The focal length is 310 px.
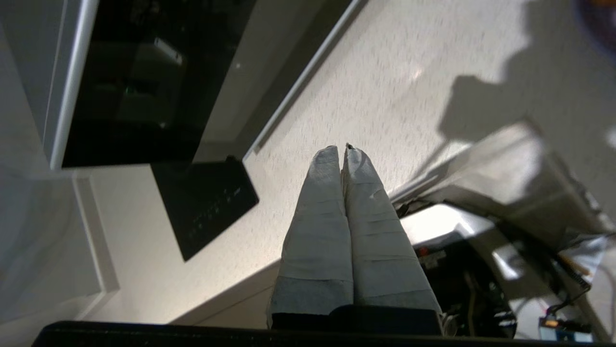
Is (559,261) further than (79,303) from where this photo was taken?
No

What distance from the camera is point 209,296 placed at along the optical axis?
681 millimetres

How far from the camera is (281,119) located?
493 mm

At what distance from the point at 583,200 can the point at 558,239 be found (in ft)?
0.136

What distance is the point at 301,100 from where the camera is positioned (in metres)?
0.465

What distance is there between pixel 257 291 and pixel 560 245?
446 mm

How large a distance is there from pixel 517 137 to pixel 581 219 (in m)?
0.090

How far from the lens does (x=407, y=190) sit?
0.368 metres

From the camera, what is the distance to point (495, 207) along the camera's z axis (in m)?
0.316

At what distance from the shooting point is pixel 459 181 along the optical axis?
0.333m

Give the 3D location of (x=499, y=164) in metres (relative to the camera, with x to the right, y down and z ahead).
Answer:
(0.191, -0.011, 0.308)

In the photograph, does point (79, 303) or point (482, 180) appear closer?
point (482, 180)

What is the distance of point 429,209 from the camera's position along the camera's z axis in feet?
1.176

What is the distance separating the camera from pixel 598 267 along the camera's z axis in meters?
0.271

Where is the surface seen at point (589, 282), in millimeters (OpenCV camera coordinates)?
(253, 96, 276)

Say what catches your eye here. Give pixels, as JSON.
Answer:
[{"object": "microwave door", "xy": [144, 82]}]

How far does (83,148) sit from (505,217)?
439 millimetres
